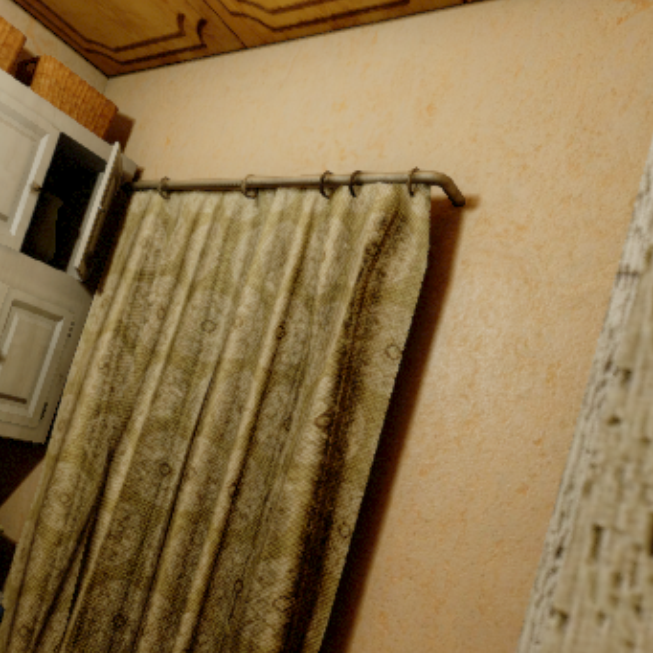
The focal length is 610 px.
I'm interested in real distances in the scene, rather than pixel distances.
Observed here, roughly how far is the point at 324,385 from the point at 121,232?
1.14 metres

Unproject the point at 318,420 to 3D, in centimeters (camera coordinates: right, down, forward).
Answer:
(-2, 23, 144)

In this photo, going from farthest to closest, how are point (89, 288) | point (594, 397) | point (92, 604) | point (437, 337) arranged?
point (89, 288)
point (92, 604)
point (437, 337)
point (594, 397)

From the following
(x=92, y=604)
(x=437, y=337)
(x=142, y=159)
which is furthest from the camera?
(x=142, y=159)

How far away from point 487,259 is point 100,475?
4.46ft

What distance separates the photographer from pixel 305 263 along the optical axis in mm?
1700

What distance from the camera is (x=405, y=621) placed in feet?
4.37

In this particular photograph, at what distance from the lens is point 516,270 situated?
149cm

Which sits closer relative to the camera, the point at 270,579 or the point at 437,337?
the point at 270,579

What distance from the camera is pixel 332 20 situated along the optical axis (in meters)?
2.06

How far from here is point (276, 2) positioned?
206 cm

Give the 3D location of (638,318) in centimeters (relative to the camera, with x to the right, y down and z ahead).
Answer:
(25, 0, 51)

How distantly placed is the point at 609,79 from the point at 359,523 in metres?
1.20

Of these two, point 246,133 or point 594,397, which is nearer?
point 594,397

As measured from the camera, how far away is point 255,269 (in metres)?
1.79

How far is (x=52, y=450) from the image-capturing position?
2028mm

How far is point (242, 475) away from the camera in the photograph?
158 centimetres

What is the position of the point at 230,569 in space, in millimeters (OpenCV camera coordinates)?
(-252, 640, 1524)

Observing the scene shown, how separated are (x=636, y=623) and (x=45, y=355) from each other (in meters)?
2.14

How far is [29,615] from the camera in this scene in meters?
1.87

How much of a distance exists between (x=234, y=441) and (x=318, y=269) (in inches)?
20.5

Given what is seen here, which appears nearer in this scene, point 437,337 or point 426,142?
point 437,337

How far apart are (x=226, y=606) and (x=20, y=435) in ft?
3.56
